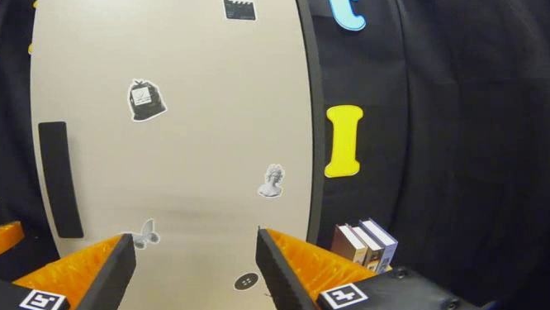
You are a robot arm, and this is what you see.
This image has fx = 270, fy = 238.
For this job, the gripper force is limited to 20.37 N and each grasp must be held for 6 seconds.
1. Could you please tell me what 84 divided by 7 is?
84 divided by 7 is 12.
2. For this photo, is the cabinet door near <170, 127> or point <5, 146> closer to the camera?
cabinet door near <170, 127>
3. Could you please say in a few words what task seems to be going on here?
Reaching toward a pale panel
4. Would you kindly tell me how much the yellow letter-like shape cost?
I'm sorry, but I can't tell its price from the photo.
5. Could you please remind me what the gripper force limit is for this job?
The gripper force is limited to 20.37 N.
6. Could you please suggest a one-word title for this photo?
Stickers
